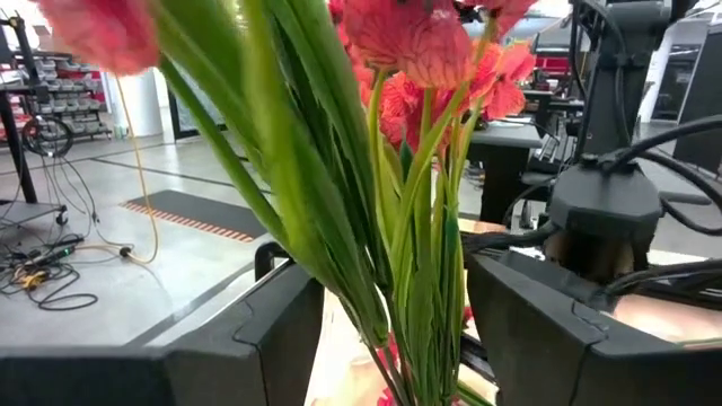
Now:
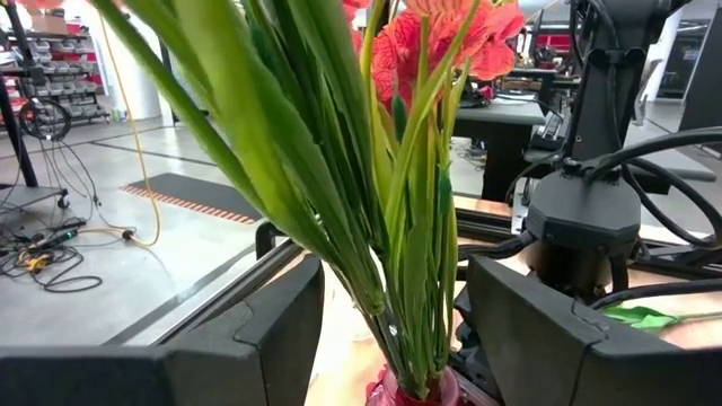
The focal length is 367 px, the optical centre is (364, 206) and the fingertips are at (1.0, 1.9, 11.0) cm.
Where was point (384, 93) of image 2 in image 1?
[393, 135]
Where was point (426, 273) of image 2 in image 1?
[433, 313]
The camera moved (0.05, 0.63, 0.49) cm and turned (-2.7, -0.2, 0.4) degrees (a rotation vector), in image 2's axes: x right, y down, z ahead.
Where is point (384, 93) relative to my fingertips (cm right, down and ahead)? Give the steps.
Match in image 1: (393, 135)
Lens distortion: small
Without the rotation = (393, 135) rotated by (2.7, 0.2, -0.4) degrees = (394, 117)
Disparity in y = 117 - 93 = 24 px
Pixels from centre = 117 - 206 = -89 px
Depth = (focal length · move down - pixels from centre · move ahead) / disparity = (367 · 0.63 - (-89) · 0.49) / 24 = (231.21 - (-43.61)) / 24 = 274.82 / 24 = 11.5 cm
Right of the camera = (x - centre x) · depth / focal length = (384 - 364) · 11.5 / 367 = 0.6 cm
Down from the camera = (y - centre y) · depth / focal length = (93 - 206) · 11.5 / 367 = -3.5 cm
From the fingertips = (right, down, depth) - fingertips = (0.6, -3.5, 11.5) - (1.0, 1.9, 11.0) = (-0.4, -5.4, 0.5) cm
Between the fingers? no
